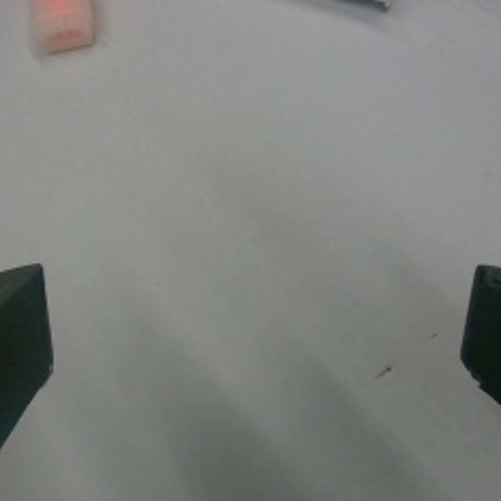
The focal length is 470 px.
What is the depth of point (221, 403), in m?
0.134
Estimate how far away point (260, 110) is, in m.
0.184
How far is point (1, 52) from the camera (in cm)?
21.3
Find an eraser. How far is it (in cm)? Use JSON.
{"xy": [69, 24], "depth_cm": 21.8}
